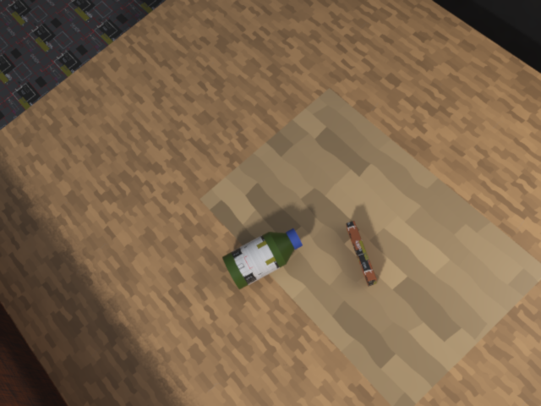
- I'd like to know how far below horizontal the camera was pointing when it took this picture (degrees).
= 65
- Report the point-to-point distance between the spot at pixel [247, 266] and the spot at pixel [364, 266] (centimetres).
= 16.9
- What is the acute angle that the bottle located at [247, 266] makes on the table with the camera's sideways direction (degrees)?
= 27
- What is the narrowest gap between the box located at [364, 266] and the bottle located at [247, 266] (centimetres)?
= 7.2
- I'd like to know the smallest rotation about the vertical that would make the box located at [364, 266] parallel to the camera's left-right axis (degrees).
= 74
